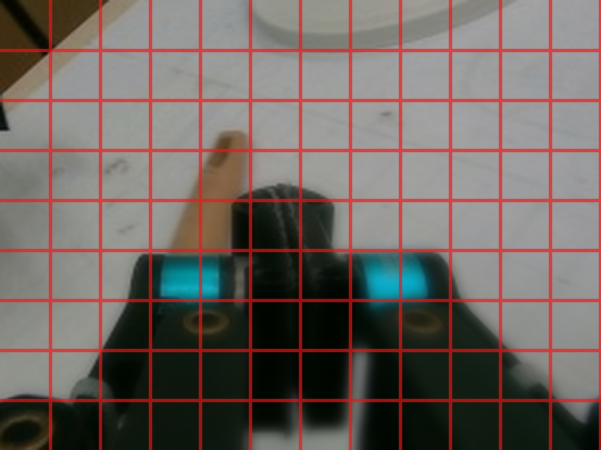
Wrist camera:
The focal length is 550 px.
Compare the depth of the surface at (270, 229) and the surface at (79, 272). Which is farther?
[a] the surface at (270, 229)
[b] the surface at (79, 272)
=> b
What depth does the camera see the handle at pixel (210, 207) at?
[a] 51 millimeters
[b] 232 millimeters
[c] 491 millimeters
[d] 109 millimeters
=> b
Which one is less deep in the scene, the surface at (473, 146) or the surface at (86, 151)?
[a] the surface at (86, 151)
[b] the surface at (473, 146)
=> b
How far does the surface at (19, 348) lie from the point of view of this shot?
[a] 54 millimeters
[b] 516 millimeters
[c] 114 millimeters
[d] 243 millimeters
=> d
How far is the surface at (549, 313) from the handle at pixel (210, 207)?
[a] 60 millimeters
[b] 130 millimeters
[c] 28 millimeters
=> b
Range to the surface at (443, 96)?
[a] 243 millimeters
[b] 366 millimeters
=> a
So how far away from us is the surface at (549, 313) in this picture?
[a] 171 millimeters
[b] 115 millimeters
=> a
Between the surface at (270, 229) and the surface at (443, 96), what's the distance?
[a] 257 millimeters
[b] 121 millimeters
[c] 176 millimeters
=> c
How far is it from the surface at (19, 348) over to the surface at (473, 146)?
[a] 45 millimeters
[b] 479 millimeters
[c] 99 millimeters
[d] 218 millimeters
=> d
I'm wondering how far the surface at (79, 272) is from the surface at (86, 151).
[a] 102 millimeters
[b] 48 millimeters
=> a
